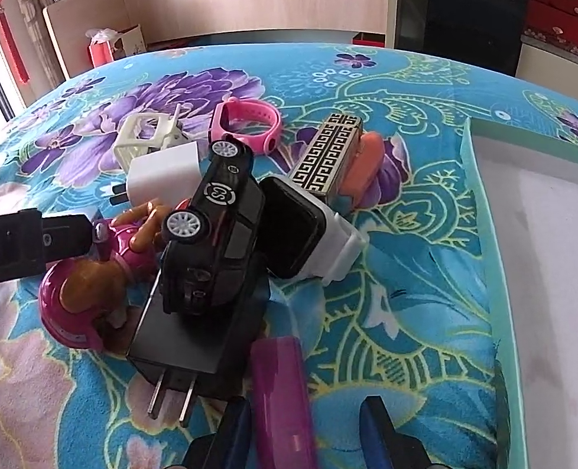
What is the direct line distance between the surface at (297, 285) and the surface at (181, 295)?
~0.063 m

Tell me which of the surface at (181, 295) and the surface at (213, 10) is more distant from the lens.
the surface at (213, 10)

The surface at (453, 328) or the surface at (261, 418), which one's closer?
the surface at (261, 418)

